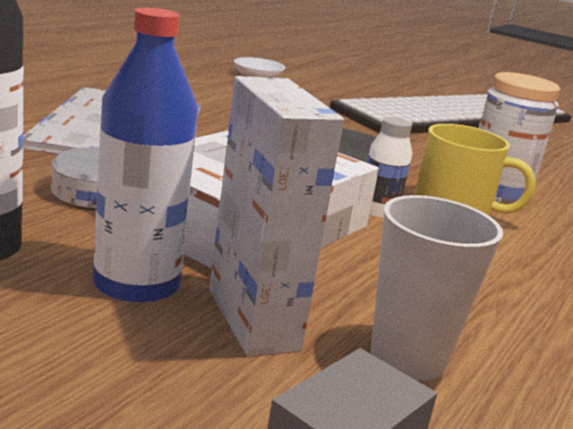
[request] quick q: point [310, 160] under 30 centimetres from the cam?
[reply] no
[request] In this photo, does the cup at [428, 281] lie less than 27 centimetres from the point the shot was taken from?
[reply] no
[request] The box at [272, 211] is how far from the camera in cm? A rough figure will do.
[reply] 48 centimetres
